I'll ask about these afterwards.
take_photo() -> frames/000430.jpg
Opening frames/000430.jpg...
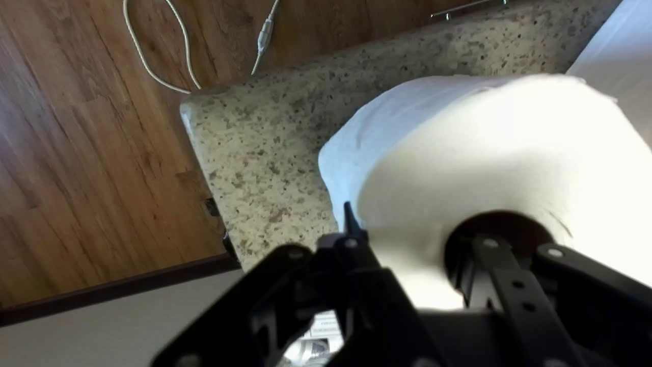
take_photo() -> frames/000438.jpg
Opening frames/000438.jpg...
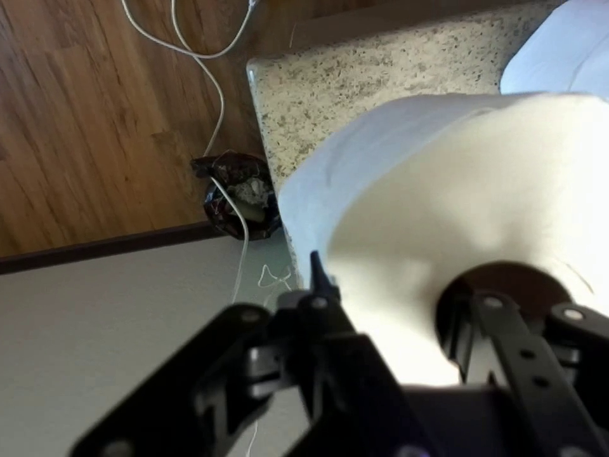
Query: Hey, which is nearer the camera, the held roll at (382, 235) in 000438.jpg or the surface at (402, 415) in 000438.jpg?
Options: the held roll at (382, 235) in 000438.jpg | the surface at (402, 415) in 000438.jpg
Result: the surface at (402, 415) in 000438.jpg
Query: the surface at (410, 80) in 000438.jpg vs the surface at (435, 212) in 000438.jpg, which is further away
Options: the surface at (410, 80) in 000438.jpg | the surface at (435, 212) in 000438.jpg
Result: the surface at (410, 80) in 000438.jpg
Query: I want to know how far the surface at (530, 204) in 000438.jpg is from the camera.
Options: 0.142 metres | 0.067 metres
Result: 0.142 metres
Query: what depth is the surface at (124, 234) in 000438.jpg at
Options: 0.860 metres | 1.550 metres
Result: 1.550 metres
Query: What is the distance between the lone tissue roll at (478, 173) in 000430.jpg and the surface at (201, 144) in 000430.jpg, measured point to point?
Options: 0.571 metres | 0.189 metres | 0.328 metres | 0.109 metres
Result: 0.189 metres
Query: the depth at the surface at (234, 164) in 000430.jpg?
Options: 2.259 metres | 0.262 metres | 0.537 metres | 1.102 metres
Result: 0.262 metres
